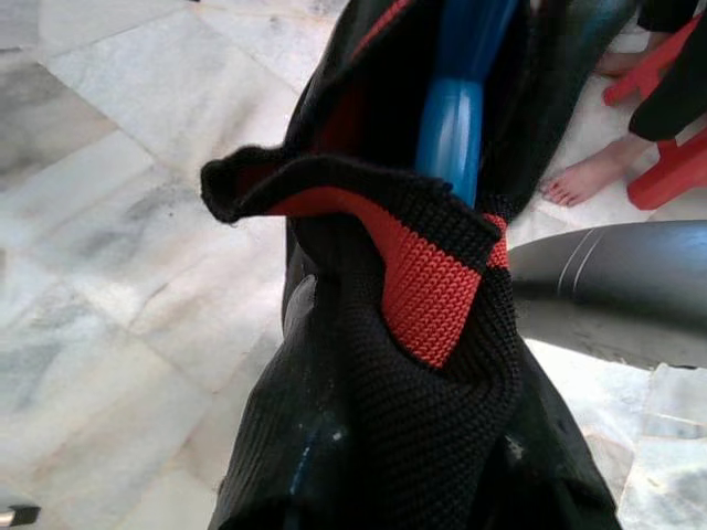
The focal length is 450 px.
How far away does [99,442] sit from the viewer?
0.722 meters

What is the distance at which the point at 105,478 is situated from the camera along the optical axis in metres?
0.708

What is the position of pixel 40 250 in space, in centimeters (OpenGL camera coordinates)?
(-57.0, 3.0, -79.9)

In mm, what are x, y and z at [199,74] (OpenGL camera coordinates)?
(-337, 412, -950)

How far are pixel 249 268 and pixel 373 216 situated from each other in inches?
31.86

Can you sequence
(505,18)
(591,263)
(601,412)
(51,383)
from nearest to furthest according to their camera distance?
(505,18), (591,263), (51,383), (601,412)

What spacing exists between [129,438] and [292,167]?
0.806m

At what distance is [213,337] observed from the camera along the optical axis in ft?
2.613

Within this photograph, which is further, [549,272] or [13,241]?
[13,241]

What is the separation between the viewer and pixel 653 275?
10.64 inches

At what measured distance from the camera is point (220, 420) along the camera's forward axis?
758 millimetres

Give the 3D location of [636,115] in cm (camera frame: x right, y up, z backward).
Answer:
(57.1, 30.9, -90.4)

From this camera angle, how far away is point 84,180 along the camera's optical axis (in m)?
0.853

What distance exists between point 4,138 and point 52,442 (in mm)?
588

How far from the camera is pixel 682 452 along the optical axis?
919mm

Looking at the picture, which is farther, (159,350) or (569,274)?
(159,350)

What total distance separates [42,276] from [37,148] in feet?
0.887

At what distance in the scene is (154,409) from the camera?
748 mm

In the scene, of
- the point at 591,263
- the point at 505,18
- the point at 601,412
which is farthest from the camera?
the point at 601,412

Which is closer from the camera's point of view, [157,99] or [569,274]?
[569,274]

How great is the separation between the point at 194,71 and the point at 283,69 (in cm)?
18.8

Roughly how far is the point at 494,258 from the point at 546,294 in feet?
0.993

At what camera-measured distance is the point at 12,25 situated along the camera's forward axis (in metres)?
0.938
